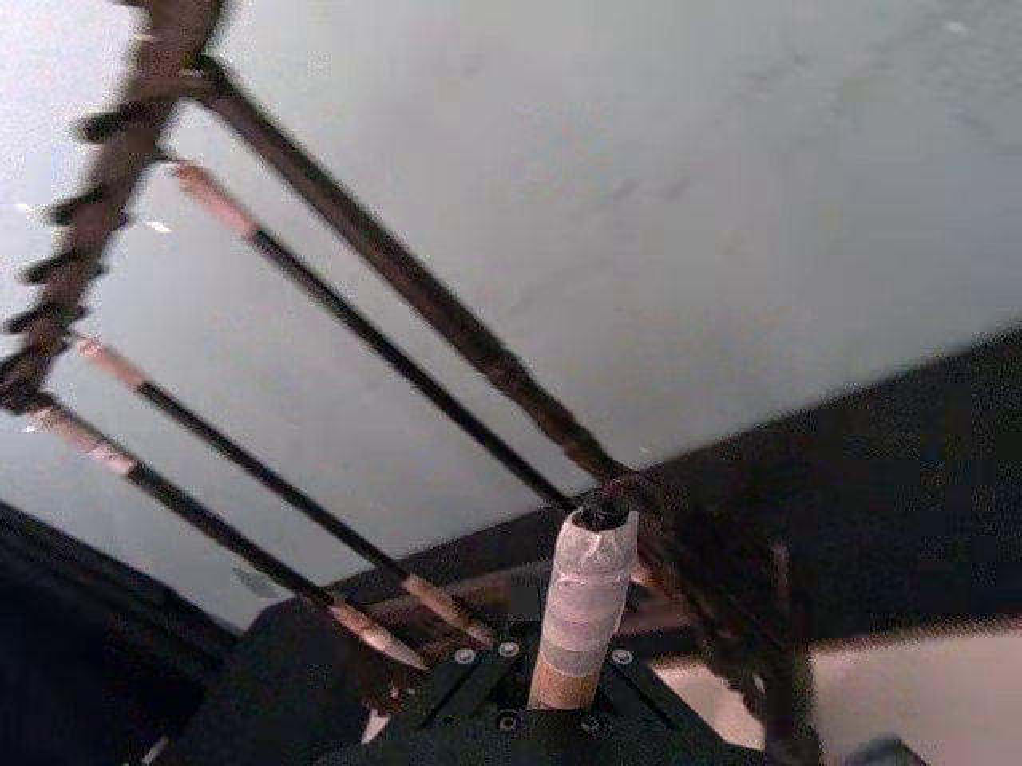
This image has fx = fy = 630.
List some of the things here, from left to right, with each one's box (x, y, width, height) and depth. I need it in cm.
black rod: [30, 393, 395, 276], 30.7 cm
black rod: [70, 332, 425, 313], 25.6 cm
black rod: [176, 163, 397, 348], 18.1 cm
black rod: [188, 54, 441, 428], 17.2 cm

